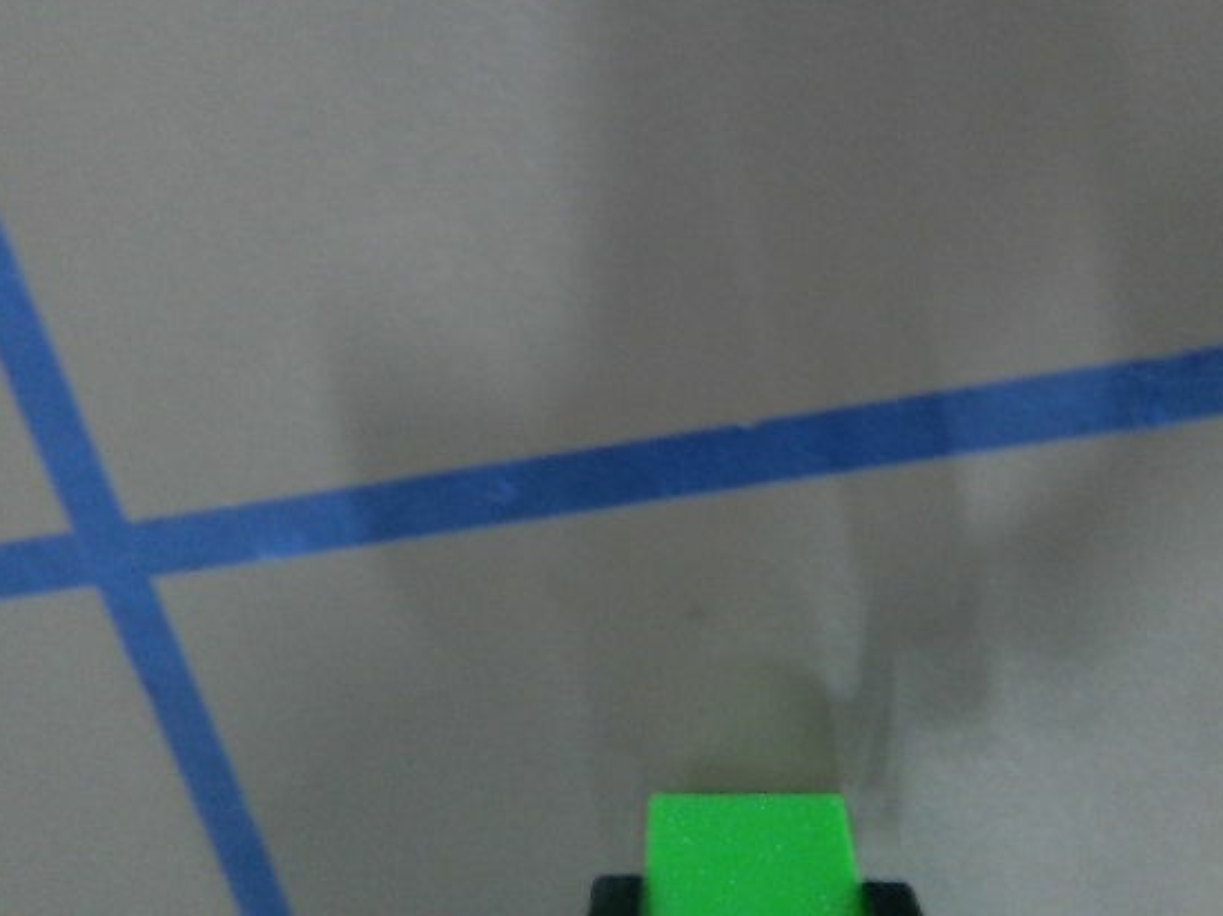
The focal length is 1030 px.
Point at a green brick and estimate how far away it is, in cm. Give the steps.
Location: (751, 850)
Edges: (647, 854), (854, 854)
Size in pixels = 854 - 647 = 207 px
True size ≈ 3.1 cm
Distance = focal length * true size / size in pixels = 1030 * 3.1 / 207 = 15.4 cm
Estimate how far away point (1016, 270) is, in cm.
14.3
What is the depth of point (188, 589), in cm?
17.3
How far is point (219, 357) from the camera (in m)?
0.160
